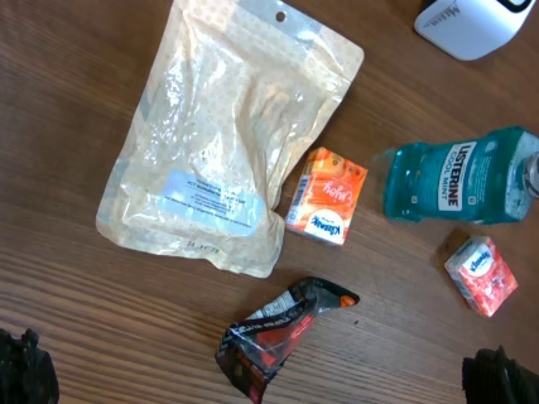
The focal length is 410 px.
[request] By how much should the gripper move forward to bring its tips level with the white pouch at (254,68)?
[reply] 271mm
[request] how much left or right till im lined up with the bottle
[reply] 159mm to the right
[request] Estimate the sideways and vertical offset of the white pouch from the gripper's line of sight.
[reply] 8mm to the left, 43mm up
[request] how far the white barcode scanner from gripper fingers
[reply] 419mm
[request] Along the direction of approach, how far does the bottle lie ahead of the tips?
[reply] 226mm
